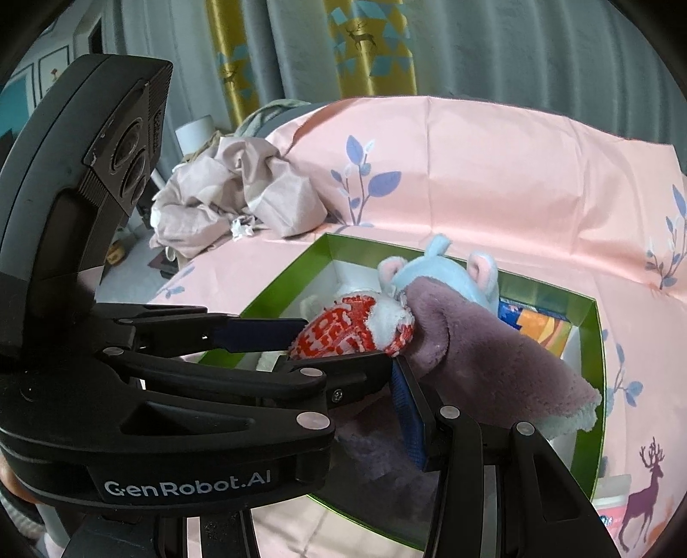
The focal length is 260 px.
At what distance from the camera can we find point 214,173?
0.366 metres

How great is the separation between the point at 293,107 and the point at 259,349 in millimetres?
608

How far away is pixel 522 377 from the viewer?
0.085 metres

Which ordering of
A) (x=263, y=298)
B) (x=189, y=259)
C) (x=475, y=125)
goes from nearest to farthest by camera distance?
1. (x=263, y=298)
2. (x=475, y=125)
3. (x=189, y=259)

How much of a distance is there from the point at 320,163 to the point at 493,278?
0.361 meters

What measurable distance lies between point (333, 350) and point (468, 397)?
0.228 feet

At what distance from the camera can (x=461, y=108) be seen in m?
0.301

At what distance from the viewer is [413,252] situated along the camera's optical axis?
8.72 inches

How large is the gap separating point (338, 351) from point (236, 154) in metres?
0.384

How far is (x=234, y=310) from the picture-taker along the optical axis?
30.3 cm

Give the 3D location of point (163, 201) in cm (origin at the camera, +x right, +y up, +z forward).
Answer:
(-32.5, 17.0, 38.5)

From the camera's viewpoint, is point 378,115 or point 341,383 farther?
point 378,115

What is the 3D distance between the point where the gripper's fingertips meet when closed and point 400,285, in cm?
7.1

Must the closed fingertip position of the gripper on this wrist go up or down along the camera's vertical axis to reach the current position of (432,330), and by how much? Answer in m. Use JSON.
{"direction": "up", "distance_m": 0.019}

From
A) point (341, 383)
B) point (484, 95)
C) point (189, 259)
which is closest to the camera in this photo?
point (341, 383)

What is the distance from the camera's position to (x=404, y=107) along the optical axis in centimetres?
33.6

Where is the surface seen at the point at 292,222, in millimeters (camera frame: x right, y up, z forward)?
(-72, 106, 381)

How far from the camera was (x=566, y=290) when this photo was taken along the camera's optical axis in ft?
0.510

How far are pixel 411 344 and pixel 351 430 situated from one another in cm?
6.6

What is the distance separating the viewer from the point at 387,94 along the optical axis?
62.3cm

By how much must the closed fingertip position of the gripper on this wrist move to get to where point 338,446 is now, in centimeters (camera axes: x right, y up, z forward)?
(-0.3, -6.1, 2.1)

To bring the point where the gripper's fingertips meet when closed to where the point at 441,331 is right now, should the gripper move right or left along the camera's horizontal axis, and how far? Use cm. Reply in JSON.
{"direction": "right", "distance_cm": 4.6}

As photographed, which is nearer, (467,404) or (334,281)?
(467,404)

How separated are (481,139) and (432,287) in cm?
31.7

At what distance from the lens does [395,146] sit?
35.1 centimetres

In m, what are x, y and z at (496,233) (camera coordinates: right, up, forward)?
(0.235, 0.091, 0.345)

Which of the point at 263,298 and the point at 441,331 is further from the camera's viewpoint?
the point at 263,298
